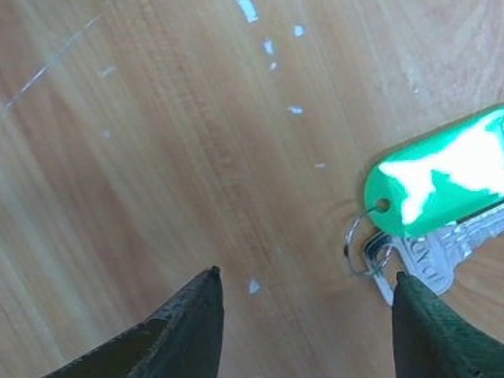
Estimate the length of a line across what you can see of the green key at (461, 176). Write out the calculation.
Real size ≈ 2.3 cm
Endpoints: (442, 130), (477, 213)
Apparent size = √((477 - 442)² + (213 - 130)²) = 90 px
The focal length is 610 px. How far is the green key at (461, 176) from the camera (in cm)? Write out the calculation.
Distance from the camera = focal length × real size / apparent size = 610 × 2.3 / 90 = 15.6 cm
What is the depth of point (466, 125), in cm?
14.9
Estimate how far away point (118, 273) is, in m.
0.158
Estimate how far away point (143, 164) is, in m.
0.149
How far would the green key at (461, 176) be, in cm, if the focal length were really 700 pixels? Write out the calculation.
Distance from the camera = focal length × real size / apparent size = 700 × 2.3 / 90 = 17.9 cm
